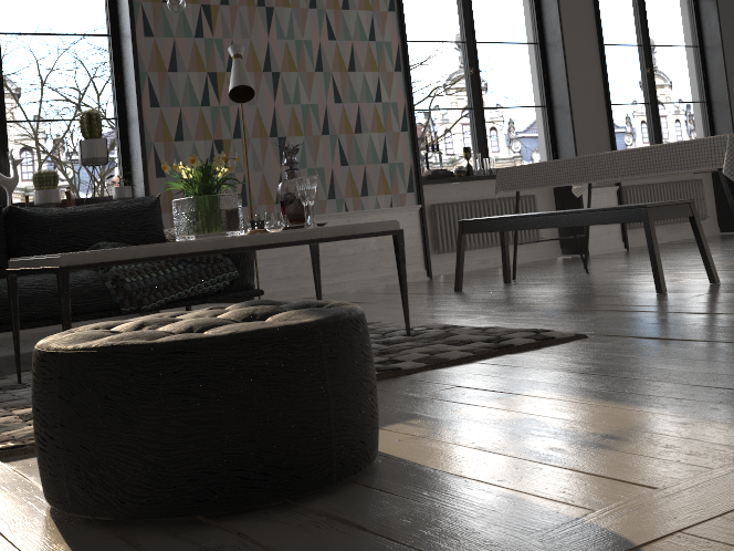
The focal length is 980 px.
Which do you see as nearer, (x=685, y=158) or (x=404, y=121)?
(x=685, y=158)

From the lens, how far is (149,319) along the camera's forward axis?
215 cm

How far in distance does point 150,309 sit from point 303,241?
51.5 inches

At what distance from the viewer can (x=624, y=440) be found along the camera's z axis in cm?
216

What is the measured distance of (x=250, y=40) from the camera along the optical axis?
702 centimetres

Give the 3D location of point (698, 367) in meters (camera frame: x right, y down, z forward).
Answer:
(0.96, 0.26, 2.92)

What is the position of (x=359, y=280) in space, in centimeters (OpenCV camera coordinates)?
(-6, 3, 752)

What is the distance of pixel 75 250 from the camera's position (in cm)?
515

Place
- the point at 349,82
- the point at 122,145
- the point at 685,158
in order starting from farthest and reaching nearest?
the point at 349,82 > the point at 122,145 > the point at 685,158

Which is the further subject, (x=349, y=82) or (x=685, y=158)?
(x=349, y=82)

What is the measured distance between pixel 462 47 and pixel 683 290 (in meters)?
4.01

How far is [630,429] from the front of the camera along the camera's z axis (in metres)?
2.25

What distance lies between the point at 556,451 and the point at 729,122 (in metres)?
8.86

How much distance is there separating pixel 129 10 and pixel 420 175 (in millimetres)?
2656

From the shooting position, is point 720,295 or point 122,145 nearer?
point 720,295

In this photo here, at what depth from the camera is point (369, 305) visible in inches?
237

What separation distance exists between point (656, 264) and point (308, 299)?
8.99 feet

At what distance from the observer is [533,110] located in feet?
166

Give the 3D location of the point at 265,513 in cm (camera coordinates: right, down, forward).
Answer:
(-19, 44, 188)

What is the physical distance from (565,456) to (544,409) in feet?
1.55

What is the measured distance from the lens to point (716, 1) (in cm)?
1000

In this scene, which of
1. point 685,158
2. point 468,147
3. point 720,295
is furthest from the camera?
point 468,147

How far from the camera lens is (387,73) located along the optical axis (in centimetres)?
771
